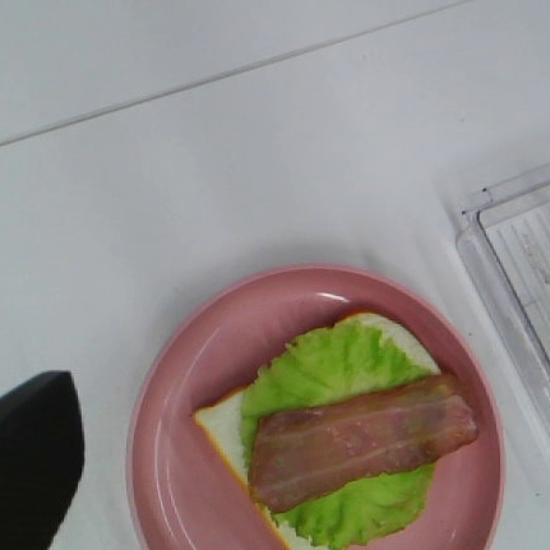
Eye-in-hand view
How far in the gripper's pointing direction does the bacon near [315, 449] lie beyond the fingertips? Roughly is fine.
18 cm
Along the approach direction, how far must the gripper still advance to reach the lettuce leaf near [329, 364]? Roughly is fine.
21 cm
